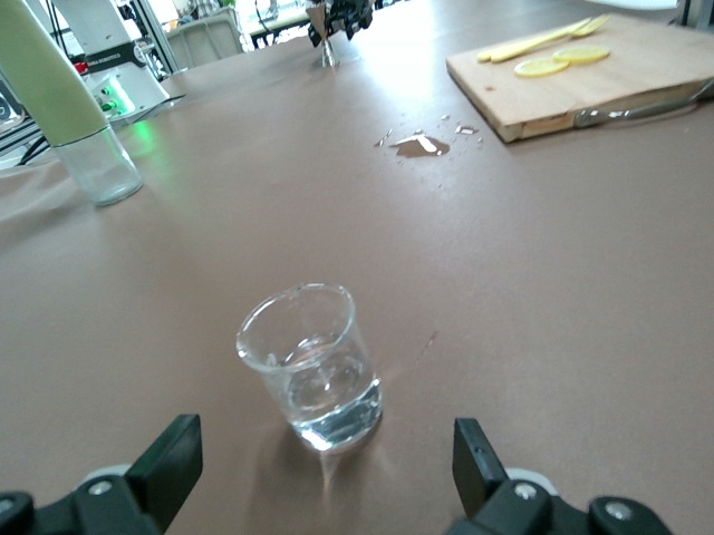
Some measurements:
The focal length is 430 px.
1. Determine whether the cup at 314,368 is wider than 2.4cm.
Yes
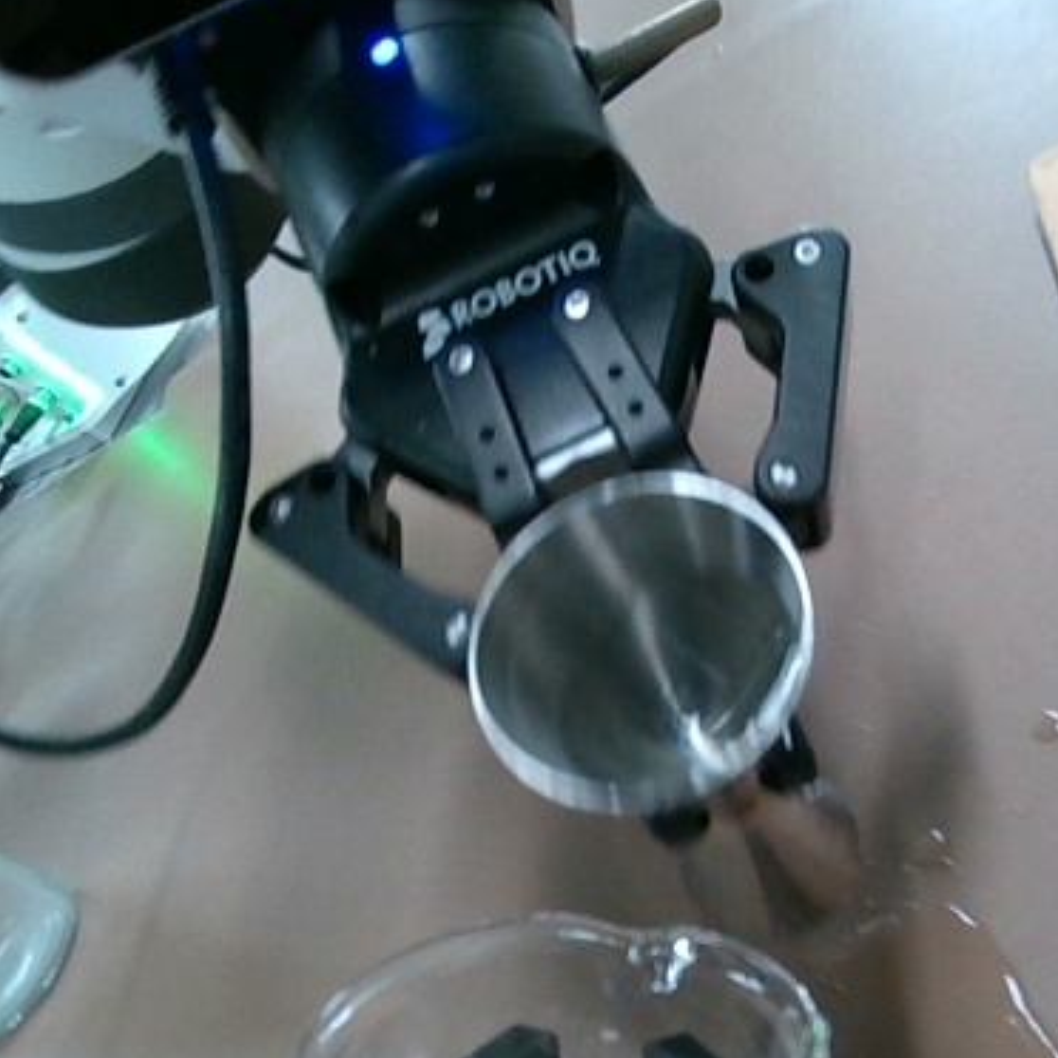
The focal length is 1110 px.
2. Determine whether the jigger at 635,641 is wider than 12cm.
No
